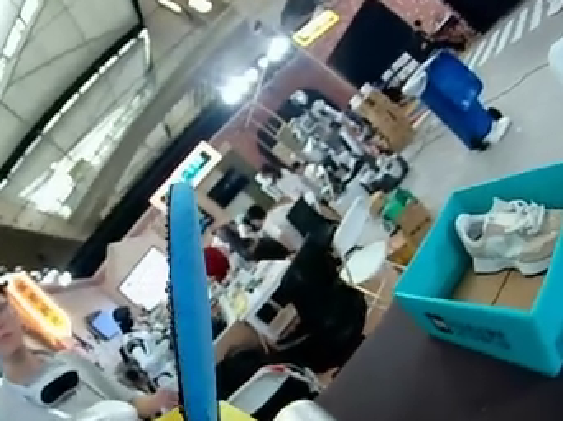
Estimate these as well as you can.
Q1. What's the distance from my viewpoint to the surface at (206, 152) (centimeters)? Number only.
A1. 700.1

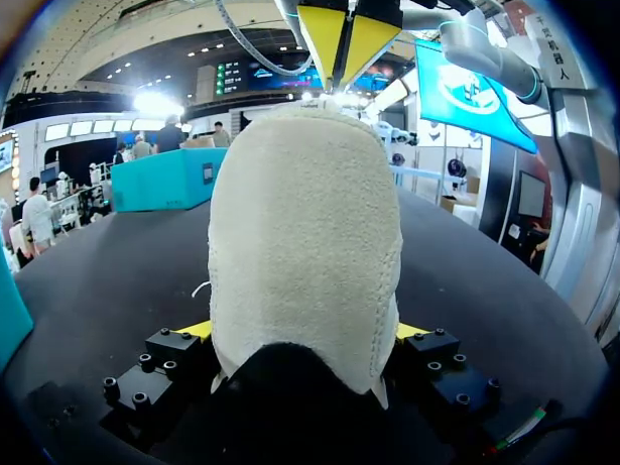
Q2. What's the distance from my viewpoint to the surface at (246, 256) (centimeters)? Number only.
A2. 5.7

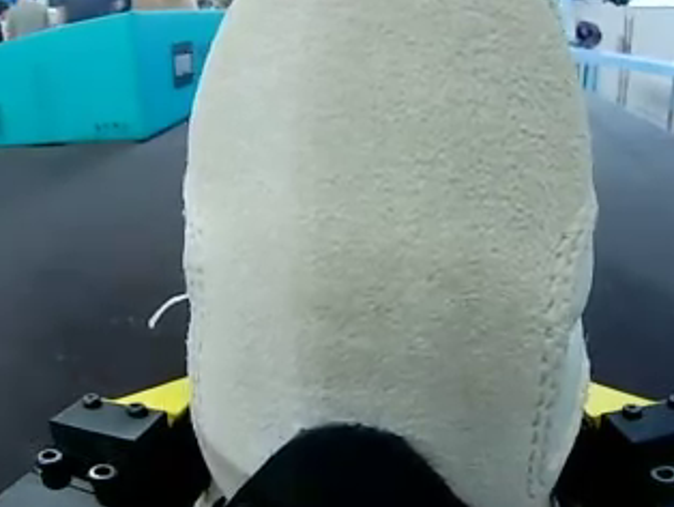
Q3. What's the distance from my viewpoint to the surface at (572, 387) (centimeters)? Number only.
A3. 6.0

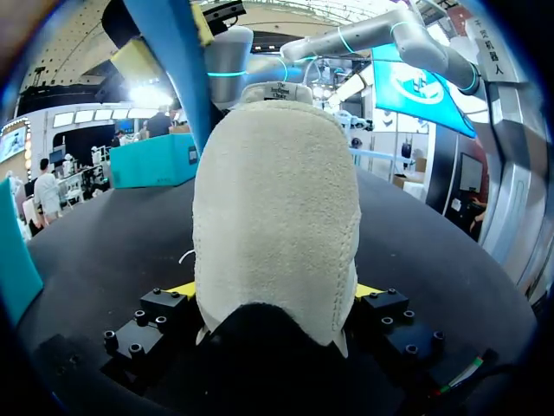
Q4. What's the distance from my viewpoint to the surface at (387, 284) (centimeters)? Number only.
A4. 13.6

